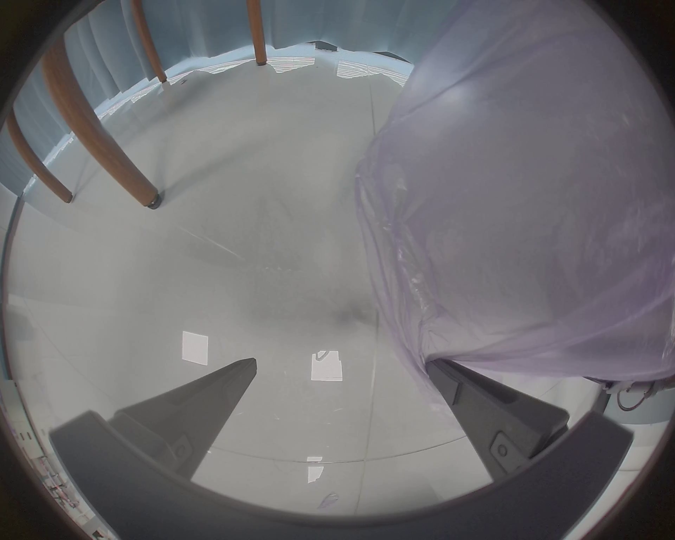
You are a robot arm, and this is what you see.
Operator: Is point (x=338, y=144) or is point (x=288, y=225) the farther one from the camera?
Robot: Point (x=338, y=144)
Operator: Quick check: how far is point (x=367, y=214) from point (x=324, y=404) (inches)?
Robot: 8.2 inches
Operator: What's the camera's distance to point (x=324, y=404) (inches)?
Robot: 6.1 inches
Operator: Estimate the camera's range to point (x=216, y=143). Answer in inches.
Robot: 7.8 inches
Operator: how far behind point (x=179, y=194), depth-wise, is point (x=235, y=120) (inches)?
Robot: 1.4 inches
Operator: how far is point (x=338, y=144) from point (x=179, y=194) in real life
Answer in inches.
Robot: 8.7 inches
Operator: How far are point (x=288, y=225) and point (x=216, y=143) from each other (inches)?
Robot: 7.2 inches
